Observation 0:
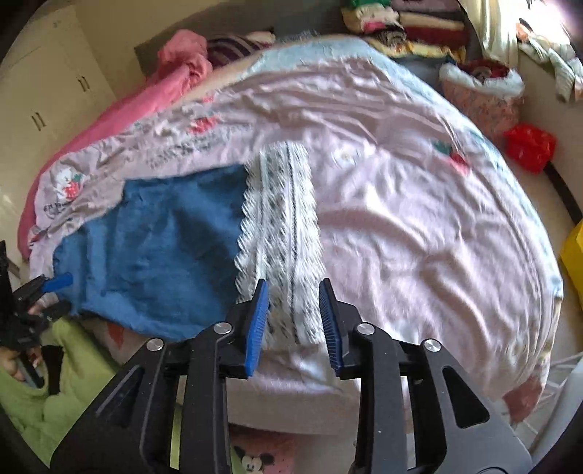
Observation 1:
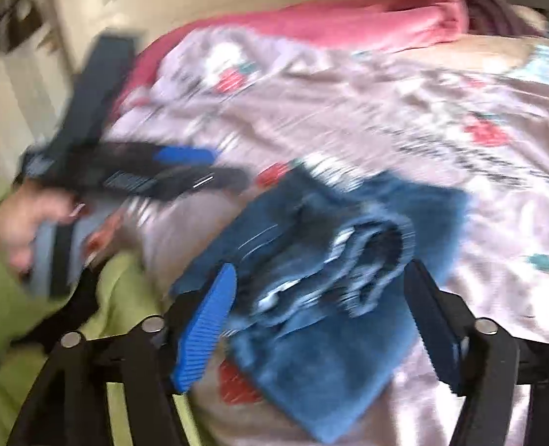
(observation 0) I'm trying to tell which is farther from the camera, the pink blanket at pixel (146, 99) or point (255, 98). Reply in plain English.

Given the pink blanket at pixel (146, 99) and point (255, 98), the farther one from the lens is the pink blanket at pixel (146, 99).

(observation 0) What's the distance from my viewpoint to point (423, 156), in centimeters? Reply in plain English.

The picture puts point (423, 156) at a depth of 22.3 cm.

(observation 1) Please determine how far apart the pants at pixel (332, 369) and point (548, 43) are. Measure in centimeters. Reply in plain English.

The distance from the pants at pixel (332, 369) to point (548, 43) is 161.8 cm.

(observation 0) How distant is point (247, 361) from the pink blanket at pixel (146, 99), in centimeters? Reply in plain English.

The actual distance between the pink blanket at pixel (146, 99) and point (247, 361) is close to 111.5 cm.

